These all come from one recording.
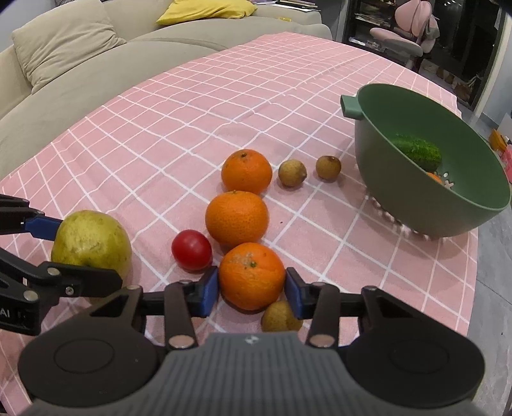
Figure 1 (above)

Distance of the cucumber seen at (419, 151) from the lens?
20.5 cm
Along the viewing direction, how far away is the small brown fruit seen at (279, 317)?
12.9 cm
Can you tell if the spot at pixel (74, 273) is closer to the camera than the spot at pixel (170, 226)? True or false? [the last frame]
true
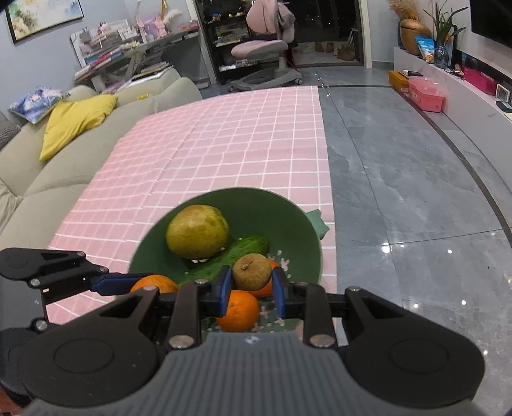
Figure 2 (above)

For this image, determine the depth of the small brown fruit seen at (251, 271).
13.8 cm
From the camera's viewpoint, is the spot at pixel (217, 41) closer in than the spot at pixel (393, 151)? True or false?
false
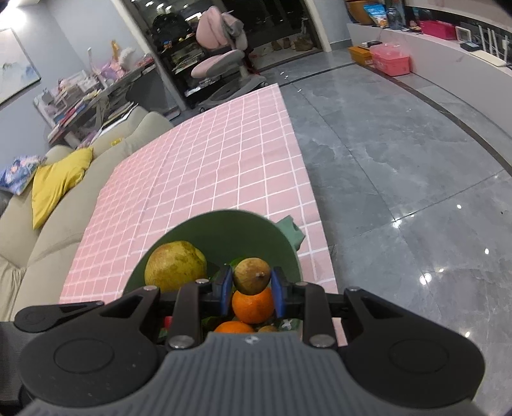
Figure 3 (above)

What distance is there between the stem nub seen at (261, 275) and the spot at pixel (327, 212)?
72.8 cm
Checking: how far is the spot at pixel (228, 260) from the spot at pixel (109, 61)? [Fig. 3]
279.7 cm
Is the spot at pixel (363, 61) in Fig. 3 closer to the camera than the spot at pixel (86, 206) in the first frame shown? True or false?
false
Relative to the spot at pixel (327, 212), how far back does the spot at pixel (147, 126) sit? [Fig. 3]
40.2 cm
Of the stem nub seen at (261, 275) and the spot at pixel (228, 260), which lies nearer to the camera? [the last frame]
the stem nub seen at (261, 275)
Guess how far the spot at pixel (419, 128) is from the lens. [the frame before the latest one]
112.7 cm
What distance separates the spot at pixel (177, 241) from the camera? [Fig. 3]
24.1 cm
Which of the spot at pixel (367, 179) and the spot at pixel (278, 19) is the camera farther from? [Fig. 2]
the spot at pixel (278, 19)
